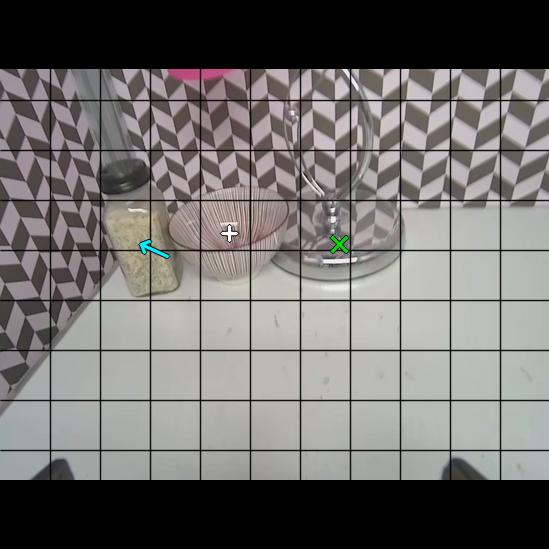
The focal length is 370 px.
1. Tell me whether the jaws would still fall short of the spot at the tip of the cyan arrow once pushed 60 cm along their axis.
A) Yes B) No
B
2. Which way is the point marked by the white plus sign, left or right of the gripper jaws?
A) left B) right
A
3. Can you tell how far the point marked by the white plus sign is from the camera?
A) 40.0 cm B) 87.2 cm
A
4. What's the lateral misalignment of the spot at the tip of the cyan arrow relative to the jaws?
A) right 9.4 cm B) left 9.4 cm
B
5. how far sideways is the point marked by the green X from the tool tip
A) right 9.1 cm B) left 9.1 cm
A
